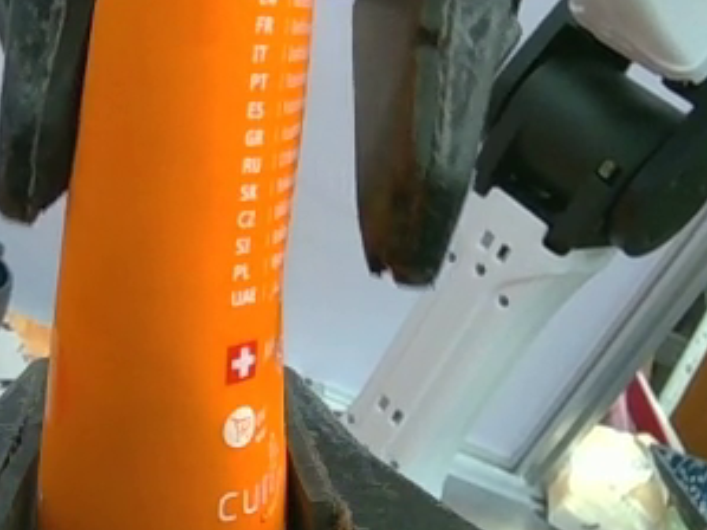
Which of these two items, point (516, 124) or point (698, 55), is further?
point (516, 124)

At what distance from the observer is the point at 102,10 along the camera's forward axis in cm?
8.2

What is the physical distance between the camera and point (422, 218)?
3.77 inches

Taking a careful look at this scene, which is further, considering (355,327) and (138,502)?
(355,327)

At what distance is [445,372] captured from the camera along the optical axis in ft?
1.909

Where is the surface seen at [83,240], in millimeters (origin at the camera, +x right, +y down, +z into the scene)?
(-22, -2, 82)

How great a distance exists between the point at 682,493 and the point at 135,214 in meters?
0.927

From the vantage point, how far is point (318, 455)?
107 mm

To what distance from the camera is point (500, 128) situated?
497 mm

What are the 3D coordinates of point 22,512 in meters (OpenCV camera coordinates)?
(-0.032, 0.024, 0.096)

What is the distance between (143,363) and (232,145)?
19 mm

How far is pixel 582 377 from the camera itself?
3.077ft

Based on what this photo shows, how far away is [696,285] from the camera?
886 mm

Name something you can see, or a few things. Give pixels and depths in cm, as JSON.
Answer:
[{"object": "orange toothpaste", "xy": [190, 162], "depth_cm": 8.0}]

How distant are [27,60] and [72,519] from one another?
40mm

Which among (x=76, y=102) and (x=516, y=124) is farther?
(x=516, y=124)

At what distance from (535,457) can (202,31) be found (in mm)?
922

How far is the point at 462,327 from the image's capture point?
0.564 meters
